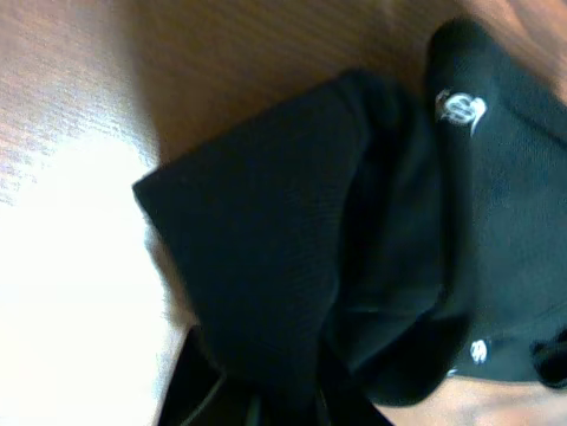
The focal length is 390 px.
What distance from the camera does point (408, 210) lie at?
0.169 m

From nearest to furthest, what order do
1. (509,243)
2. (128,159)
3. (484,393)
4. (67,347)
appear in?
(128,159) → (67,347) → (509,243) → (484,393)

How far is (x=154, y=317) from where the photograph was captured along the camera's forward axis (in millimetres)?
176

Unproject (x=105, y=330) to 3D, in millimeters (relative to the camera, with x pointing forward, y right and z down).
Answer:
(172, -80, 53)

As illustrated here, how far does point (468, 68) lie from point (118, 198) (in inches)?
6.05

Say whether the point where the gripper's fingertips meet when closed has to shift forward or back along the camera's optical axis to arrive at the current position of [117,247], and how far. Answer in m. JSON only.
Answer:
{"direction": "forward", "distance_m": 0.066}

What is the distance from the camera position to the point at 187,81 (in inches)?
5.74

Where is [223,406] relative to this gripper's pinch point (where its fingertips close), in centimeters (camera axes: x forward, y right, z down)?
(-3.7, -0.9, -0.4)

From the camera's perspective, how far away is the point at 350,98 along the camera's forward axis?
15.6 centimetres

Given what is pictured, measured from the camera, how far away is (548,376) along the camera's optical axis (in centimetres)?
26.5

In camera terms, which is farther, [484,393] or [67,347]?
[484,393]

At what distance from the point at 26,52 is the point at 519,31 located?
0.667ft

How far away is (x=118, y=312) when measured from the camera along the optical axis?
6.74 inches

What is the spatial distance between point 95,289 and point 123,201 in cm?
4.2

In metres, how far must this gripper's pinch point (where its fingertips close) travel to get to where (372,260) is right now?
0.086

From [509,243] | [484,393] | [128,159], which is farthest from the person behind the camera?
[484,393]

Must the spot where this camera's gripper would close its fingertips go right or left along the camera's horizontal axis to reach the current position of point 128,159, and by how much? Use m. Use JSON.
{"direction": "left", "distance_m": 0.060}

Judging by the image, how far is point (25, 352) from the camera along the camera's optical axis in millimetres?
166

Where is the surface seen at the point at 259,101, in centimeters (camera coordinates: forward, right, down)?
(15.6, -1.0, -4.5)

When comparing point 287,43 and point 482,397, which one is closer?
point 287,43

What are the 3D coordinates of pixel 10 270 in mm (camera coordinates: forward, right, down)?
(153, -110, 23)

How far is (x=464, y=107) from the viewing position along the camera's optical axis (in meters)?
0.164

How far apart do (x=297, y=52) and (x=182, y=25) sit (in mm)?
45

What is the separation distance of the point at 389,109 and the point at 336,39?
0.118ft

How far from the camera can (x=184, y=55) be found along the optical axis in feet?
0.468

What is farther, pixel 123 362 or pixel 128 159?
pixel 123 362

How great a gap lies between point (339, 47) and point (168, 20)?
2.64 inches
